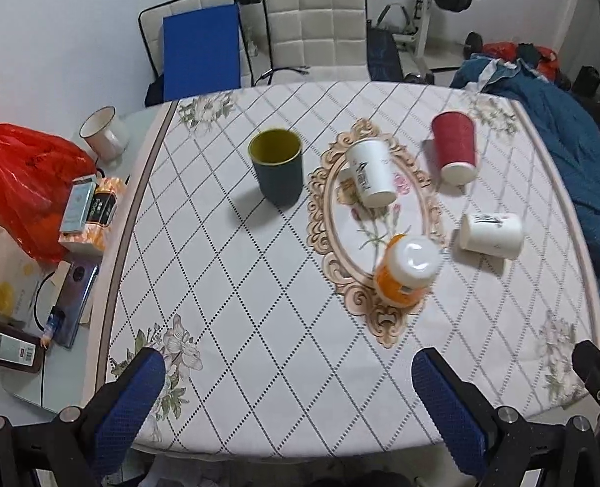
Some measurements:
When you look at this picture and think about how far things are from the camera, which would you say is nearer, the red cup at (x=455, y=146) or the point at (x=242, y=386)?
The point at (x=242, y=386), I think.
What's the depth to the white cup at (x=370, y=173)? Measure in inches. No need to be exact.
Estimated at 17in.
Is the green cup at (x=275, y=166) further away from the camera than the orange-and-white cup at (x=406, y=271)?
Yes
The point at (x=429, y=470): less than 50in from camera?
Yes
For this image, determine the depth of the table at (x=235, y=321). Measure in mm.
It's 400mm away.
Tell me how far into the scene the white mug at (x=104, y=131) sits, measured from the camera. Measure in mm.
It's roughly 499mm from the lens.
